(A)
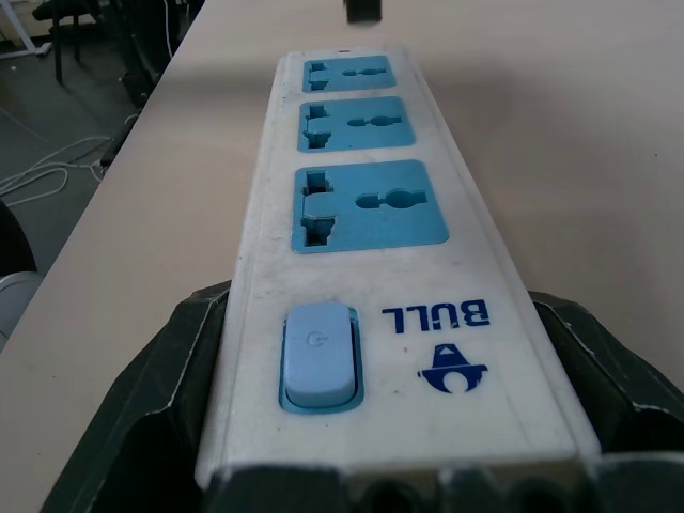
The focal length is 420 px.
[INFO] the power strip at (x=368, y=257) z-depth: 8.2 cm
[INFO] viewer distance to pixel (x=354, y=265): 8.1 cm
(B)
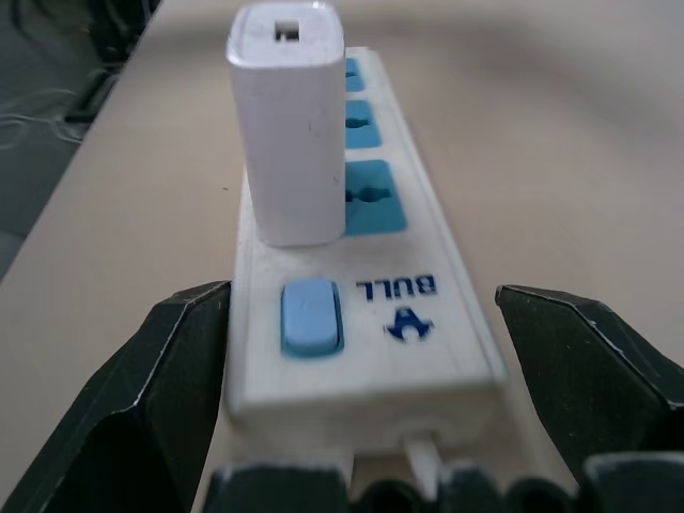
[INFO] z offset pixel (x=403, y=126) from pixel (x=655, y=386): 9.3 cm
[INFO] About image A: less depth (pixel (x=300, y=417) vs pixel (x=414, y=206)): pixel (x=300, y=417)
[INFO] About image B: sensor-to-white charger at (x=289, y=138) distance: 9.1 cm
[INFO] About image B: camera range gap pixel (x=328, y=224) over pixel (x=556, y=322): 2.5 cm
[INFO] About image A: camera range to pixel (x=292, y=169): 10.9 cm
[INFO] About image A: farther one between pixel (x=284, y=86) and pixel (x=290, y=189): pixel (x=284, y=86)
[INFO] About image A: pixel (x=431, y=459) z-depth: 5.7 cm
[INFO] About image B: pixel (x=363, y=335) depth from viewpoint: 9.1 cm
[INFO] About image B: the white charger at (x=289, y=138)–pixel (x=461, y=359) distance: 5.9 cm
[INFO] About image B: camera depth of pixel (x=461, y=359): 8.7 cm
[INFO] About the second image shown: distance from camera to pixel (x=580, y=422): 7.2 cm
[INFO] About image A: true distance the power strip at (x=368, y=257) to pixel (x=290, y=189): 3.1 cm
